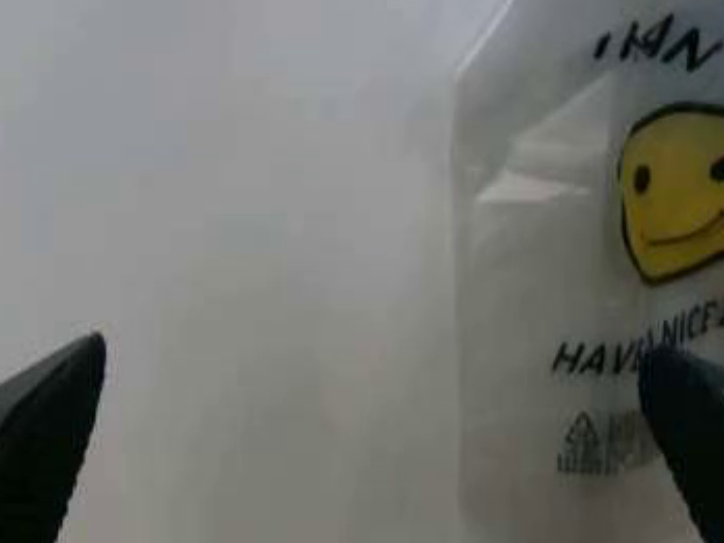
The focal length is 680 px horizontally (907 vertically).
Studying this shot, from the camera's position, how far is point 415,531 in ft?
1.502

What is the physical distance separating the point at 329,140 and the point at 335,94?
2.0 cm

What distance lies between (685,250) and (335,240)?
0.229 m

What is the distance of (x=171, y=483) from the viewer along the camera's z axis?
0.415 m

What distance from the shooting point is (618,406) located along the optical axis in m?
0.461

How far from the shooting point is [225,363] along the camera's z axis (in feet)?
1.356

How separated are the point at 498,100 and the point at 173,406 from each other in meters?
0.242

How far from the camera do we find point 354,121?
1.355 ft

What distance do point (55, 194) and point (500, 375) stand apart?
0.287 meters

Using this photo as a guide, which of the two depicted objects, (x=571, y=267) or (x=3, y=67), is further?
(x=571, y=267)

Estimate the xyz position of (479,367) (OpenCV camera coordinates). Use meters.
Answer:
(0.076, 0.048, 0.447)

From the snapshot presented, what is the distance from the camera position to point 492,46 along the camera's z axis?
1.368 ft

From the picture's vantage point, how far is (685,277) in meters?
0.462

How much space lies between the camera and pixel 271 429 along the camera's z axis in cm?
42.6

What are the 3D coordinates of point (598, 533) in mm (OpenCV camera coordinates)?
(167, 141, 483)

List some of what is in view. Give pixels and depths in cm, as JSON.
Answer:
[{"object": "bag", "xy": [675, 271], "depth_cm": 45.9}]

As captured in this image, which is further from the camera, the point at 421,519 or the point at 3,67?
the point at 421,519
